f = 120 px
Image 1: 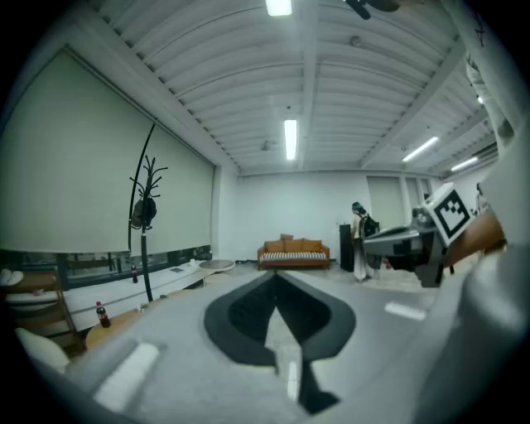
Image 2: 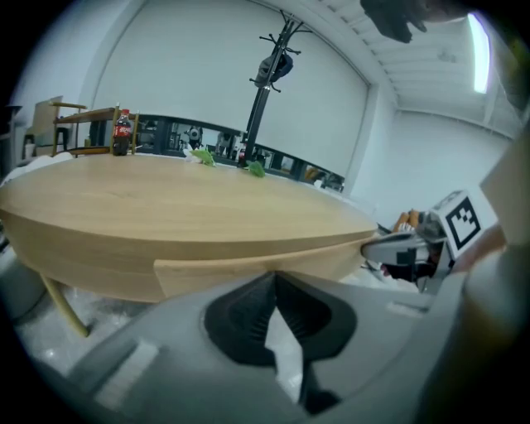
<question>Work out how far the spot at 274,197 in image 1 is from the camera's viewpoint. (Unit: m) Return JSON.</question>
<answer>{"estimate_m": 3.62}</answer>
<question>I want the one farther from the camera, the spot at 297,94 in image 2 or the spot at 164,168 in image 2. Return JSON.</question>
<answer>{"estimate": "spot at 297,94 in image 2"}</answer>
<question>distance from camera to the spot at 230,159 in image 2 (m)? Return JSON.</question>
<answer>{"estimate_m": 1.30}</answer>
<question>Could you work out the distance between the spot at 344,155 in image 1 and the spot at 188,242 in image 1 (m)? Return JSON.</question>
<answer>{"estimate_m": 4.14}</answer>
